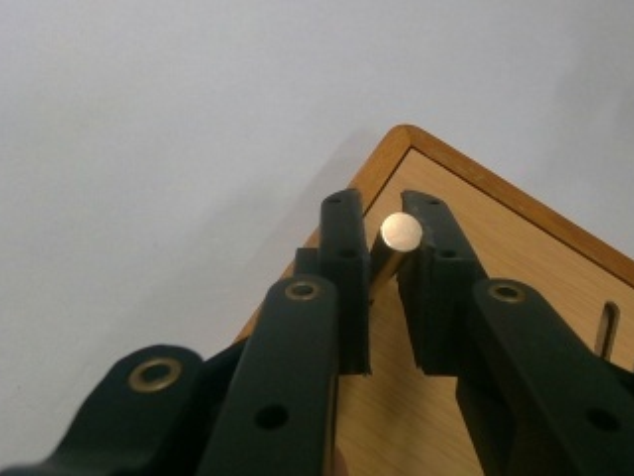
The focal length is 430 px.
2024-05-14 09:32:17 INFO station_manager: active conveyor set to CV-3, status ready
(1) Which is at less depth: the spot at 401,231 or point 177,116?
Solution: The spot at 401,231.
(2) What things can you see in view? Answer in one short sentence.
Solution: I can see black gripper fingers, a shiny metal rod, a wooden board with a raised edge, and a pale grey surface.
(3) Report the depth value at point 62,108. Roughly is fine.
Solution: Approx. 139 mm.
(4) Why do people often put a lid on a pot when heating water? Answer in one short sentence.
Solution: A lid keeps the heat in so the water boils faster.
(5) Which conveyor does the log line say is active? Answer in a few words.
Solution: Conveyor CV-3
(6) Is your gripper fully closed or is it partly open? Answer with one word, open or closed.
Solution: Open
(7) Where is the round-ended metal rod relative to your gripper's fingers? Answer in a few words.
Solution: Between the two fingers
(8) Is point 472,373 nearer the camera than point 393,385 is?
Solution: Yes.
(9) what depth is point 129,244 at
Roughly is fine.
Solution: Approx. 125 mm.
